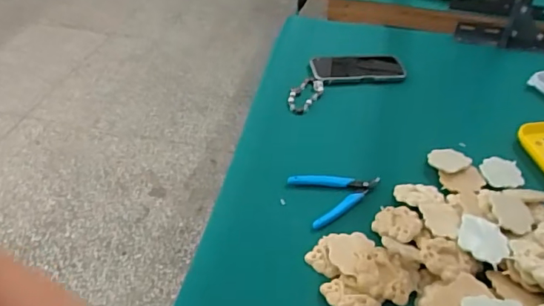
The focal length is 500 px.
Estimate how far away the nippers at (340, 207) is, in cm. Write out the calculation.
Edge pixels: (286, 180), (380, 180)
Actual span across the line of sight ≈ 12.4 cm
Span in the image = 380 - 286 = 94 px
Depth = focal length · actual span / span in the image = 500 · 12.4 / 94 = 66.0 cm
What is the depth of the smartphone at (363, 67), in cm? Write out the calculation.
Edge pixels: (310, 70), (403, 66)
Actual span across the line of sight ≈ 17.1 cm
Span in the image = √((403 - 310)² + (70 - 66)²) = 93 px
Depth = focal length · actual span / span in the image = 500 · 17.1 / 93 = 91.9 cm
